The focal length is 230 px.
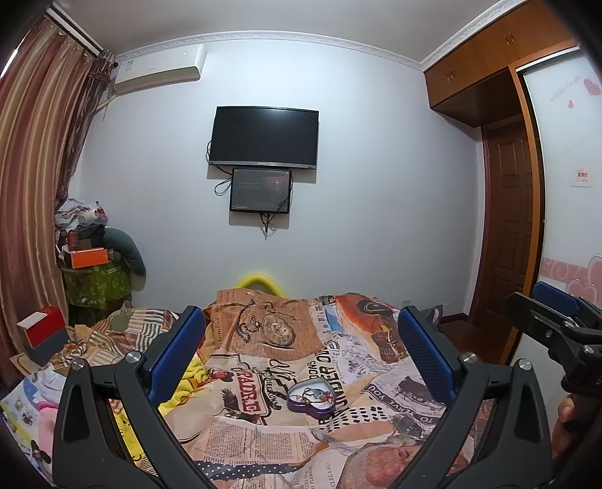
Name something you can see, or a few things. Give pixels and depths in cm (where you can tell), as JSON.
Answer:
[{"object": "newspaper-print blanket", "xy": [263, 444]}, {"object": "yellow cloth", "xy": [188, 380], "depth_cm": 46.1}, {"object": "purple heart-shaped tin", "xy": [311, 401], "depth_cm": 37.2}, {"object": "wooden door", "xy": [508, 226]}, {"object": "red box", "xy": [41, 331]}, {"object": "TV", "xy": [263, 137], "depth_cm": 142.3}]

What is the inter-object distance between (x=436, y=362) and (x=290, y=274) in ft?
5.177

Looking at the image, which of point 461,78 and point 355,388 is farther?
point 461,78

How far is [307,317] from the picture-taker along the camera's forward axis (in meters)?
0.925

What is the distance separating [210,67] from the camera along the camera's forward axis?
134.9cm

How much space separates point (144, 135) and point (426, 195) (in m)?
2.341

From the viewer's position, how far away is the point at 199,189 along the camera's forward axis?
1.477 metres

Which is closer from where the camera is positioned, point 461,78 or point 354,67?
point 461,78

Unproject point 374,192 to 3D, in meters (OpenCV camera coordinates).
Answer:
(0.545, -0.378, 1.645)

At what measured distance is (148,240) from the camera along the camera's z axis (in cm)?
145.4

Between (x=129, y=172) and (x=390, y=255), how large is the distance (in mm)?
2163

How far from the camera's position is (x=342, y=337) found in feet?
2.261

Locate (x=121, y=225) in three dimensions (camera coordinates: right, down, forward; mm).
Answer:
(-1406, -135, 1400)

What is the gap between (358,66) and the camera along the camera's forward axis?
1.498m

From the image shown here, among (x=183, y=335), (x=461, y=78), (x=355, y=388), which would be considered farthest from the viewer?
(x=461, y=78)

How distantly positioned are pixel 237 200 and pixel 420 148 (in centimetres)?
153.0

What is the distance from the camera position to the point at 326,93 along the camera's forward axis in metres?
1.504

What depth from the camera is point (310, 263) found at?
1.646 m
